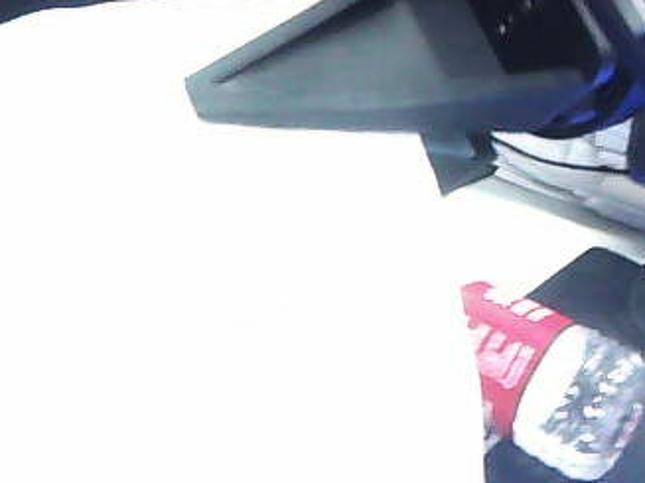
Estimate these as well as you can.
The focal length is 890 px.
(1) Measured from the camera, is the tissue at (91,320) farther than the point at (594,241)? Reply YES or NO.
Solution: NO
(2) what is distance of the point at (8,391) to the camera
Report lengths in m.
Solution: ~0.175 m
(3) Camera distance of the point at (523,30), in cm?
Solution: ~19.6 cm
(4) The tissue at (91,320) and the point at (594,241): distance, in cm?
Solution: ~49.1 cm
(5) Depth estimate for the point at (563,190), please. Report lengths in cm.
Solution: ~64.8 cm
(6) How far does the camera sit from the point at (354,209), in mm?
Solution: ~199 mm
